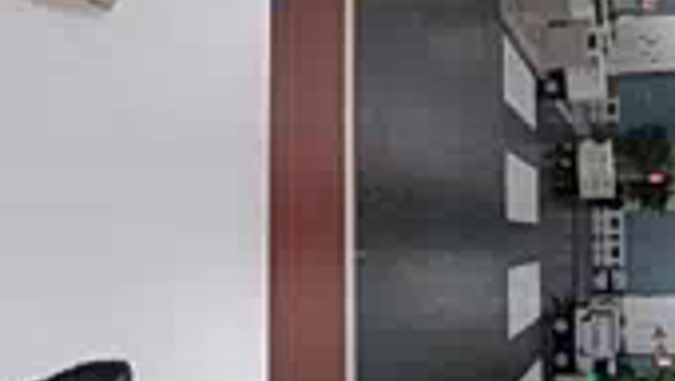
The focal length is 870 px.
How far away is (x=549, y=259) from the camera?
368.09 inches

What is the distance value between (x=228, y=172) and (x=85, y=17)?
0.155m

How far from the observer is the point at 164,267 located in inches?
18.90

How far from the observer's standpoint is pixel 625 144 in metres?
11.103

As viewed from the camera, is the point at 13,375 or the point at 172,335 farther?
the point at 172,335

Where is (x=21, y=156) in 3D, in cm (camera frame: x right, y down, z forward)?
(-12.9, -1.4, 37.9)

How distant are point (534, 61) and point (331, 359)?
5.846 metres

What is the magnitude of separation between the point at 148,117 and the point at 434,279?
4097mm

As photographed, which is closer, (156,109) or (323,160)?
(156,109)

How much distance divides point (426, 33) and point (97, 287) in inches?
163.36

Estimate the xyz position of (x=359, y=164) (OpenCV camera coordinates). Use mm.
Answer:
(96, -104, 3446)

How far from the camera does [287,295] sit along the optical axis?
2.798m

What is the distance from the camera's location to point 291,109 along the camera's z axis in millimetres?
2839

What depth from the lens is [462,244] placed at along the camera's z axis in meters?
5.134

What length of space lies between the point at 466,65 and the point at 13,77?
5.129 metres

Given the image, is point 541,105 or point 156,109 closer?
point 156,109

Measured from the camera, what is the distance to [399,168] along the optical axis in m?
3.917

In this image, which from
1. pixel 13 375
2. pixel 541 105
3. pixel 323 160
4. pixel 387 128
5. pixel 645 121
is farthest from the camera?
pixel 645 121

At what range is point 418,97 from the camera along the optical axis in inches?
169.37

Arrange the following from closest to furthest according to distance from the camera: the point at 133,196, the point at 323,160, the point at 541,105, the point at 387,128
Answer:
the point at 133,196 → the point at 323,160 → the point at 387,128 → the point at 541,105

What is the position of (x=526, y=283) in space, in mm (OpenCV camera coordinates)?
(1685, 830, 7547)

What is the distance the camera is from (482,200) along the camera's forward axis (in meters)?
5.812

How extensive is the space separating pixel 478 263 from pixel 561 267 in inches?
196.93
